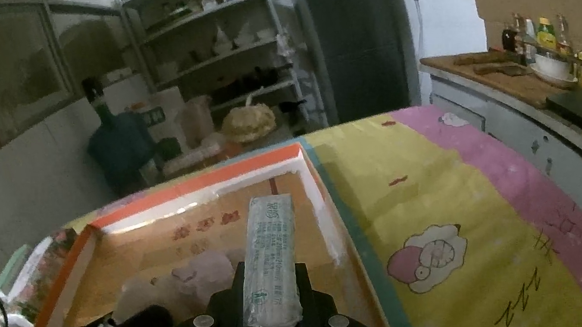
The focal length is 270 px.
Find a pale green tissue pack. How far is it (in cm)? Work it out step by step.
Location: (271, 251)
Edge pixels: (244, 279), (296, 279)
Span in pixels = 296 - 244 = 52 px
Physical span ~ 2.0 cm
Depth = focal length * physical span / span in pixels = 270 * 2.0 / 52 = 10.4 cm
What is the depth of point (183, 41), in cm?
171.5
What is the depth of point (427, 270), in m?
0.15
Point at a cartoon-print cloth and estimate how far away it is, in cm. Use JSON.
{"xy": [473, 243], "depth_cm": 14.5}
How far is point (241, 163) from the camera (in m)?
0.28
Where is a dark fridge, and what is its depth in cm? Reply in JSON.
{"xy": [348, 27], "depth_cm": 141.6}
